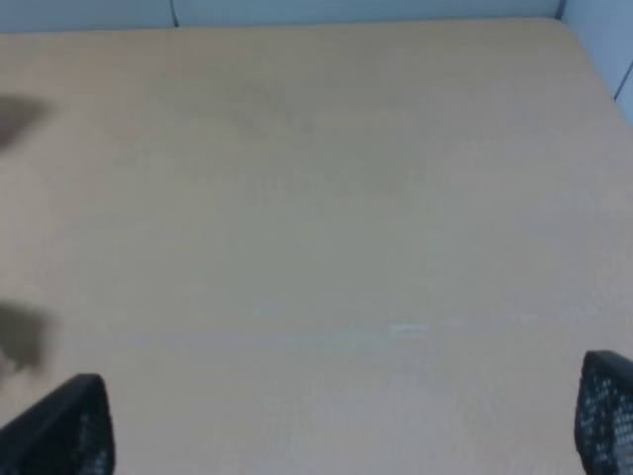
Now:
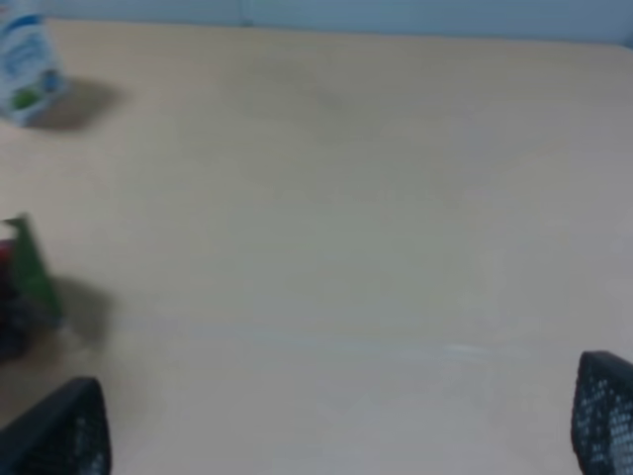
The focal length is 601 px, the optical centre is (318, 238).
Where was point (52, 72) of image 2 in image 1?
out of view
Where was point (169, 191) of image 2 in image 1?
[102, 203]
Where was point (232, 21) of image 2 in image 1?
[157, 25]
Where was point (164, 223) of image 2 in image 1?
[99, 236]
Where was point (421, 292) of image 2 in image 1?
[366, 281]
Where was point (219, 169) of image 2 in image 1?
[152, 176]
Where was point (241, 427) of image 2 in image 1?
[192, 437]
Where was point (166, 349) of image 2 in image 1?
[109, 365]
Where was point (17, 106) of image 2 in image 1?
out of view
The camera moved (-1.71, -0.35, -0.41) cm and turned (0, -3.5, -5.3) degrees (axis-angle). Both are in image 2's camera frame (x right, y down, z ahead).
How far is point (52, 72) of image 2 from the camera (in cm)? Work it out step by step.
Same point in image 1: out of view, so can't triangulate
Depth by eye ≈ 55.1 cm
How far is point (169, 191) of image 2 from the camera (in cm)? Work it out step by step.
Same point in image 1: (102, 203)
Lens distortion: small
Corrected for the turn = (102, 203) rotated by (0, 3.5, 5.3) degrees = (147, 186)
Shift in x = 147 − 169 = -22 px
Pixels from centre = 147 − 318 = -171 px
Depth = (focal length × move right − pixels from centre × move ahead) / shift = (601 × (-1.71) − (-171) × (-0.41)) / (-22) = (-1027.71 − 70.11) / (-22) = -1097.82 / (-22) = 49.9 cm
